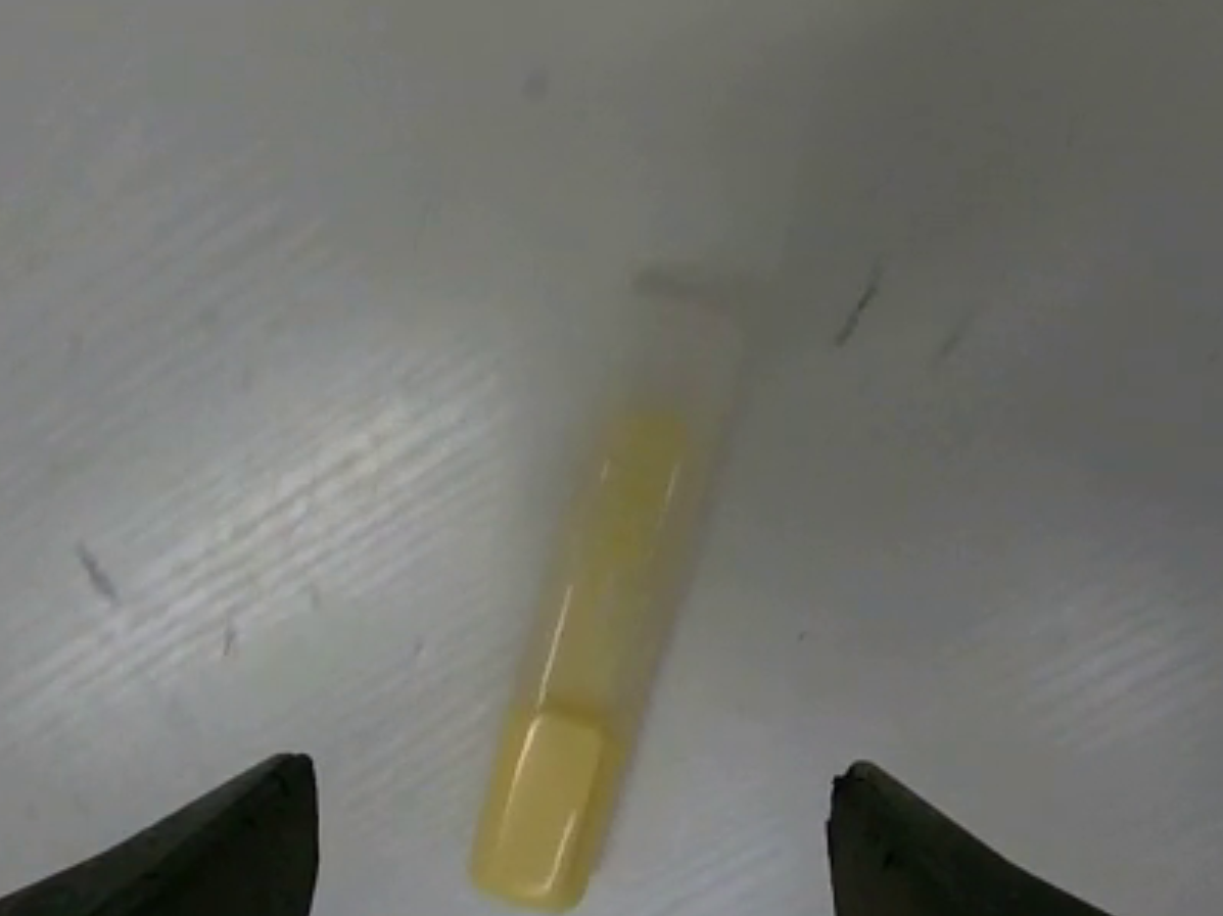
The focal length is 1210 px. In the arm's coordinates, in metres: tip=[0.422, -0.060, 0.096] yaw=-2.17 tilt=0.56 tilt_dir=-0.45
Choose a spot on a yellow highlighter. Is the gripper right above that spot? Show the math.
Yellow highlighter: at (605, 620)
Spot straight below the gripper: (622, 617)
Gap right in the image ≈ -0.003 m
Gap up in the image ≈ -0.001 m
Image right, in the arm's axes = (cos(yaw), sin(yaw)) = (cos(-2.17), sin(-2.17)) = (-0.564, -0.826)
Image up, in the arm's axes = (-sin(yaw), cos(yaw)) = (0.826, -0.564)
Move = gap right * image right + gap up * image up = -0.003 * (-0.564, -0.826) + (-0.001) * (0.826, -0.564) = (0.001, 0.003) m
Target = tip + move = (0.422, -0.060) + (0.001, 0.003) = (0.423, -0.057) m
Length of the move = sqrt(0.001^2 + 0.003^2) = 0.003 m
Lined up (within 0.02 m)? 0.003 < 0.02, so yes
